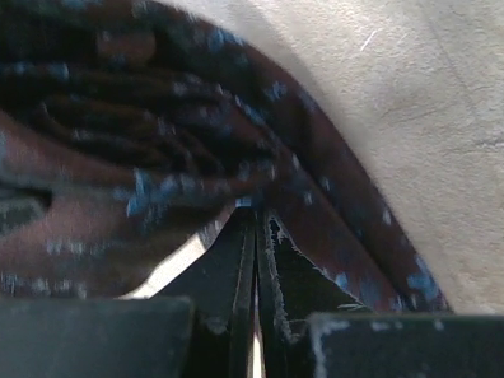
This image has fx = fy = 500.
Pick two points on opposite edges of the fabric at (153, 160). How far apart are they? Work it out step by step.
True size ≈ 6.5 cm
Endpoints: (150, 270), (159, 4)
Size in the image = sqrt((159 - 150)^2 + (270 - 4)^2) = 266 px
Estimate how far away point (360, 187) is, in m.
0.139
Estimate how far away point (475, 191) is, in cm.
12.6
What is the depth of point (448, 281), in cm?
13.8
